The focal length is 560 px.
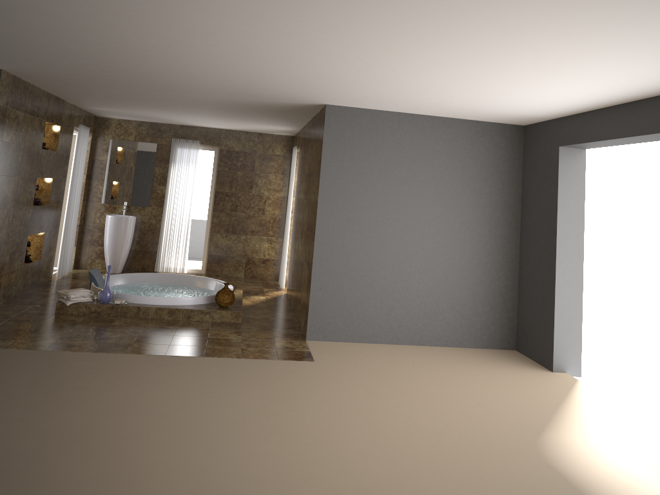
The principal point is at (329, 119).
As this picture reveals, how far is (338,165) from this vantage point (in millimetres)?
6073

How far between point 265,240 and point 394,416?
584 cm

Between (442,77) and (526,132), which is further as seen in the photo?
(526,132)

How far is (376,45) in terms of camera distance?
3.63 metres

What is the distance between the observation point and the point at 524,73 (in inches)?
159

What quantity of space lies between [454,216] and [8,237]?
5.00 metres

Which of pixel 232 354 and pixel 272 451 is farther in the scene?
pixel 232 354

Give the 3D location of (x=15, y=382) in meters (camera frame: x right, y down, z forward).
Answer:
(-2.26, 1.89, 3.99)

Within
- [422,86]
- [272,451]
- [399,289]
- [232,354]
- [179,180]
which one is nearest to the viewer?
[272,451]

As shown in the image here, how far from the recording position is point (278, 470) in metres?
3.05

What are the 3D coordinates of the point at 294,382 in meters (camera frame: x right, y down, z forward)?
(-0.28, 2.12, 4.49)

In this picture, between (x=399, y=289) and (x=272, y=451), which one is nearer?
(x=272, y=451)

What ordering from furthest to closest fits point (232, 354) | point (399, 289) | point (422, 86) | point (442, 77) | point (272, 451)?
point (399, 289), point (232, 354), point (422, 86), point (442, 77), point (272, 451)

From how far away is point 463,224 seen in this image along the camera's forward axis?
621 centimetres

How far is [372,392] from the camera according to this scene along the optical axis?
14.5 feet

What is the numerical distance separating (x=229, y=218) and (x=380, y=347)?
14.5ft

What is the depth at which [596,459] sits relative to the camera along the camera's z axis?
353 centimetres

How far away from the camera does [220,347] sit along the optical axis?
5.27 meters

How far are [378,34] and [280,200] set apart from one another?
671 centimetres

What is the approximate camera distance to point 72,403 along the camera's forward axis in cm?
371

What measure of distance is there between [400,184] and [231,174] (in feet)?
14.1

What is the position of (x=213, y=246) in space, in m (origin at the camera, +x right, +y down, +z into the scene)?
(-1.97, 2.16, 9.44)

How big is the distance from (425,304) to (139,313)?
3139mm
